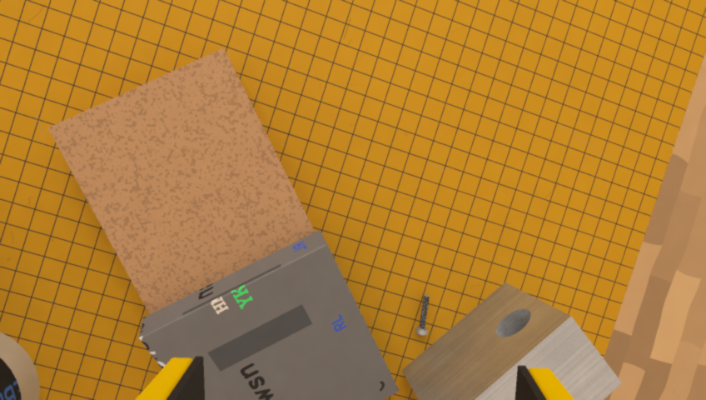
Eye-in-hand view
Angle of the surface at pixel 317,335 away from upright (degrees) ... 72
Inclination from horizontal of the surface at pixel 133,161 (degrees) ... 0
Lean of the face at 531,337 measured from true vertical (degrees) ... 0
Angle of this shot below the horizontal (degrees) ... 82
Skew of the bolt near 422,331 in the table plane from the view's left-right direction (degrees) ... 82
